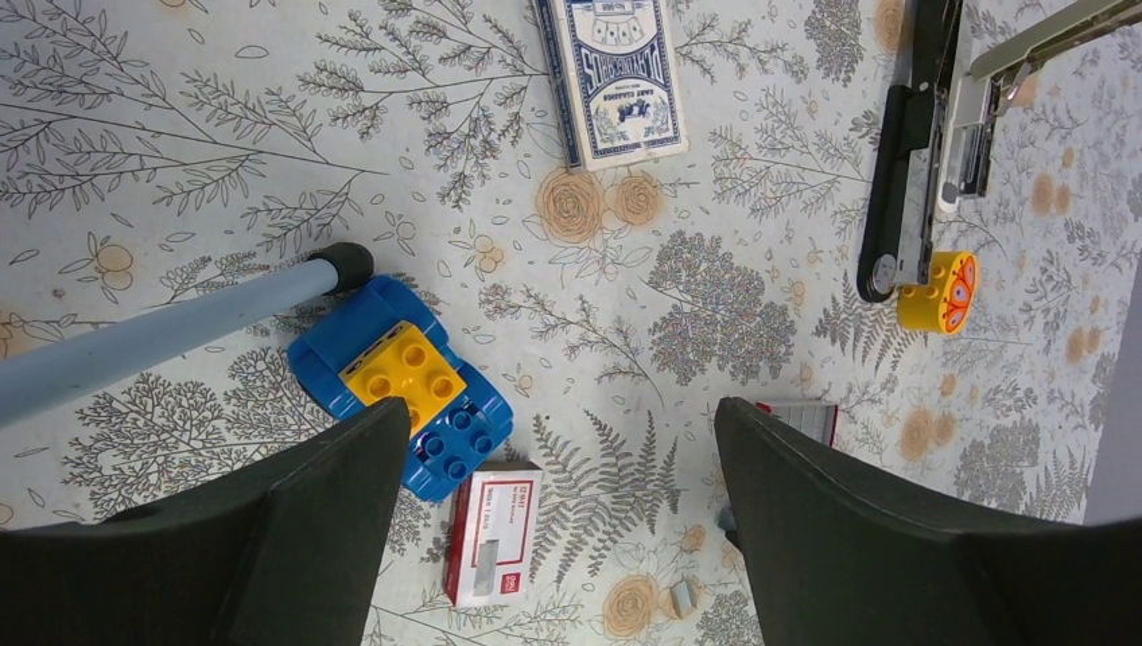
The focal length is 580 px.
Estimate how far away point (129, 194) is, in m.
0.21
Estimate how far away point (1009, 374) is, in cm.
53.8
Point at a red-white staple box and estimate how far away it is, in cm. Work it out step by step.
Location: (497, 497)
Edge pixels: (484, 604), (501, 464)
Size in the image = √((501 − 484)² + (604 − 464)²) = 141 px
Real size ≈ 7.0 cm
Distance from the camera = focal length × real size / size in the image = 580 × 7.0 / 141 = 28.8 cm
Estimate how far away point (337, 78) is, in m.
0.24
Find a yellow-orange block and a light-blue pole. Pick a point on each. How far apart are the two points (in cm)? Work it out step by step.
Yellow-orange block: at (397, 369), depth ≈ 20.6 cm
Light-blue pole: at (49, 376), depth ≈ 12.0 cm
Difference in the image plane ≈ 4.8 cm
Depth difference = 20.6 − 12.0 = 8.6 cm
Distance = √(difference in the image plane² + depth difference²) = √(4.8² + 8.6²) = 9.8 cm
